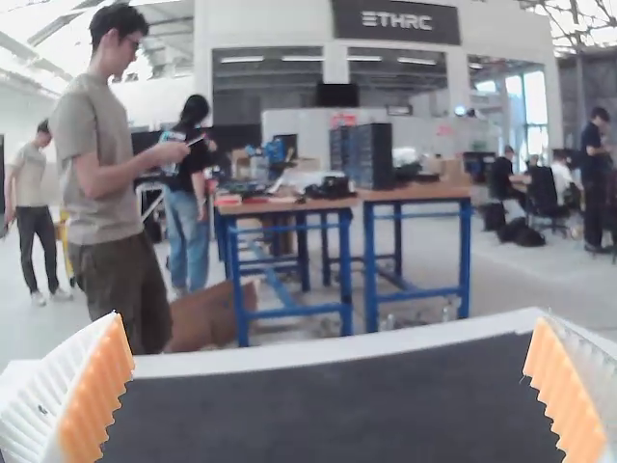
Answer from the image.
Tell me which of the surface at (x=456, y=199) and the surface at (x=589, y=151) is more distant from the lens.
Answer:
The surface at (x=589, y=151).
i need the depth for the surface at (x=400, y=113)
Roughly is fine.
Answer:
772 centimetres.
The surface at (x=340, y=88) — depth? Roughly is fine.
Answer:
728 centimetres.
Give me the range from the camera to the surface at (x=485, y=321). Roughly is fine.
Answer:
128 centimetres.
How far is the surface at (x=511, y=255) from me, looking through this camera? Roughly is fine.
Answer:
595 centimetres.
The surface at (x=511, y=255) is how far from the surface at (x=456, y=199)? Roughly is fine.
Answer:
283 centimetres.
